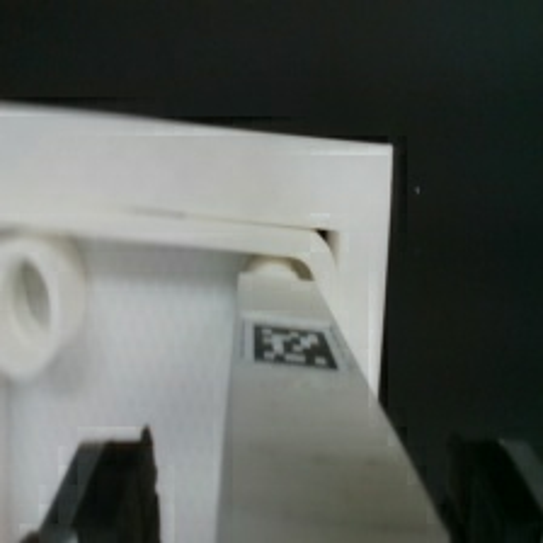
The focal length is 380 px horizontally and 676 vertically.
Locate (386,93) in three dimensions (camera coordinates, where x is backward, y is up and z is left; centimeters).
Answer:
(-18.2, 4.6, -5.3)

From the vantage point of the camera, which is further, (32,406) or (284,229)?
(32,406)

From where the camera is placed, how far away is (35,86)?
0.172m

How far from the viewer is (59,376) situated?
183 mm

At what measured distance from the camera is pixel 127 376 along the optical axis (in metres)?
0.185

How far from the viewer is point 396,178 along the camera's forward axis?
0.186m

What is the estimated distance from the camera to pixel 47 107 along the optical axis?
0.173 meters

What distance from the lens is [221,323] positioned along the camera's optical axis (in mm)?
186

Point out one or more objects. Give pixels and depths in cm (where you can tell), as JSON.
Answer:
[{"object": "black-and-white square tag", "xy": [292, 347]}, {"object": "held leg", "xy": [304, 437]}, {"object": "open socket", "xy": [30, 304], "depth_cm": 17.6}]

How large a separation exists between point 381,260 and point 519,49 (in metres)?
0.095

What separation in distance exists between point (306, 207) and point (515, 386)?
130 millimetres

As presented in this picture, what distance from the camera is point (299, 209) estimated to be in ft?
0.517

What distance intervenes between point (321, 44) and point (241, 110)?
0.134 ft

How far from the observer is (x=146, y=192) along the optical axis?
0.503ft

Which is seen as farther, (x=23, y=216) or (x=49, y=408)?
(x=49, y=408)

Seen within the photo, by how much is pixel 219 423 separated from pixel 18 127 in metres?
0.111

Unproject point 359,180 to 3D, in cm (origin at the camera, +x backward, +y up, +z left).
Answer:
(-15.8, 2.0, -3.5)
